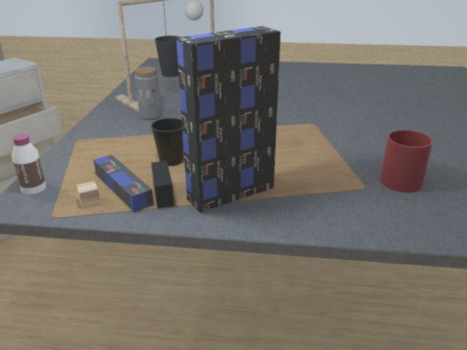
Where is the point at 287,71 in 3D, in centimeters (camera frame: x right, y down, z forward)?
(20.5, -39.3, 171.9)

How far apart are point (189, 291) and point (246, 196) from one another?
0.903 m

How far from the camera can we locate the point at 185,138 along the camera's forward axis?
85.0 centimetres

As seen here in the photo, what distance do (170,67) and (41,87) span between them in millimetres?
848

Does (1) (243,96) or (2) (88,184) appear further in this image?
(2) (88,184)

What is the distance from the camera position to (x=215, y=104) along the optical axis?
0.800 m

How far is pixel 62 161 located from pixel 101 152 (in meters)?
0.093

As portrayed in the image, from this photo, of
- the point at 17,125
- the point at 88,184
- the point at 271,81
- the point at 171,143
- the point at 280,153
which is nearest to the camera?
the point at 271,81

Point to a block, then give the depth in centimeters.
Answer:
(88,194), 89.4 centimeters

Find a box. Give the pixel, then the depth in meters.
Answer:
(124, 183), 0.913 meters

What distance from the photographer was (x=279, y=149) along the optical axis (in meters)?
1.131

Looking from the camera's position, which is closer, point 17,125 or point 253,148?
point 253,148

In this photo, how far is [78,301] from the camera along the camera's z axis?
1680 mm

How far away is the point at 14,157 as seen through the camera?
91.6 centimetres

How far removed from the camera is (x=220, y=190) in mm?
890

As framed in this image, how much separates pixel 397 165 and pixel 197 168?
16.23 inches

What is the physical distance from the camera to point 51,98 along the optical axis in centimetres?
361.2

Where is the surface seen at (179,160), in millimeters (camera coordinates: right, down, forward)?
(-125, -35, 1057)

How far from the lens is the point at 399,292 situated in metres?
1.710
